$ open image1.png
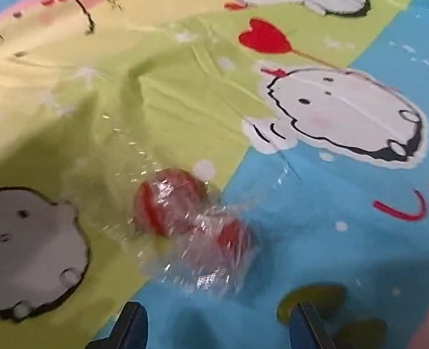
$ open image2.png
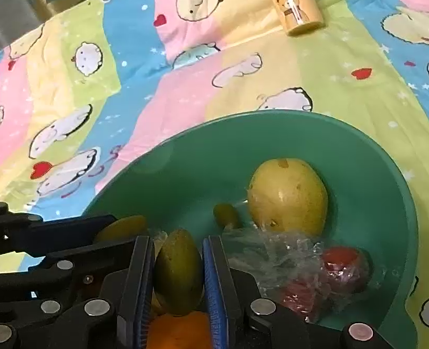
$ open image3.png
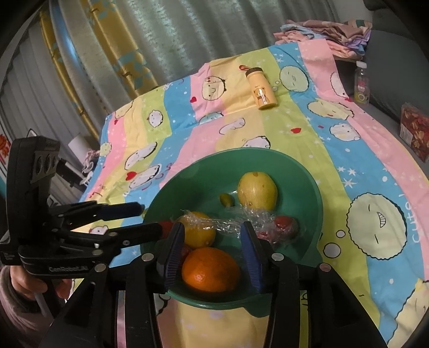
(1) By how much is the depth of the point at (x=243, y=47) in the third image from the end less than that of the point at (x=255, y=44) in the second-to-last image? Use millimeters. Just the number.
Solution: 233
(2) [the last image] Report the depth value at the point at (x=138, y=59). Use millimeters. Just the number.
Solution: 730
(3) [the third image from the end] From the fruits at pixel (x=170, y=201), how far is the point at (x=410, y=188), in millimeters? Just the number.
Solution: 118
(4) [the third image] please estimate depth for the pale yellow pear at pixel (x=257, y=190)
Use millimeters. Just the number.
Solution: 193
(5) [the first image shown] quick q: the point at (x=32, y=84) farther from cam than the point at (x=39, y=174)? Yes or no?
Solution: Yes.
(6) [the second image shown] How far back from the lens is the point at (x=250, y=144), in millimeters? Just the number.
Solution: 226
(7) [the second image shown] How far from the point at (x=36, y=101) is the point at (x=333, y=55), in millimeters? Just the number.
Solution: 560
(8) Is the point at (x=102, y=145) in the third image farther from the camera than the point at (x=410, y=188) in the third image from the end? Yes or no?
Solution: Yes.
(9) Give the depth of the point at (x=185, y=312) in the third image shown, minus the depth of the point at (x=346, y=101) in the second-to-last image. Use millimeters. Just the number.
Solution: -153
